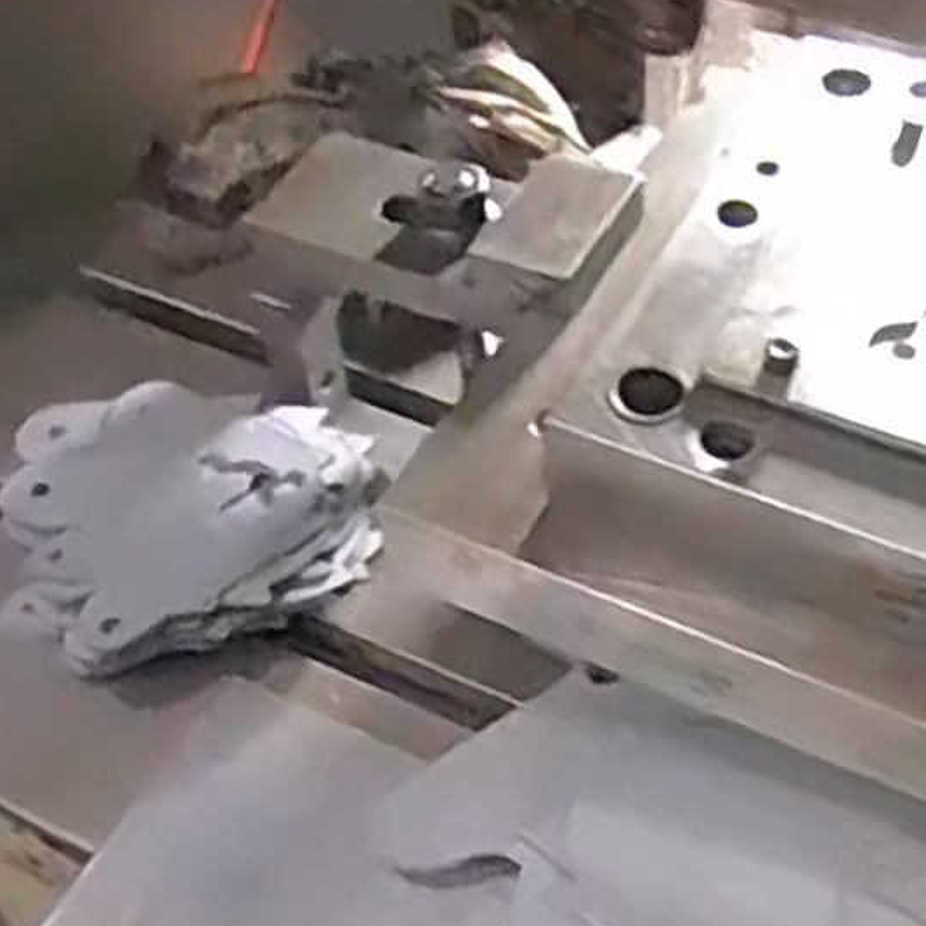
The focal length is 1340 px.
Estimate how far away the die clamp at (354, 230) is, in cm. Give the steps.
Endpoints: (245, 212), (605, 250)
Real size ≈ 17.5 cm
Size in pixels = sqrt((605 - 245)^2 + (250 - 212)^2) = 362 px
Distance from the camera = focal length * real size / size in pixels = 1340 * 17.5 / 362 = 64.8 cm
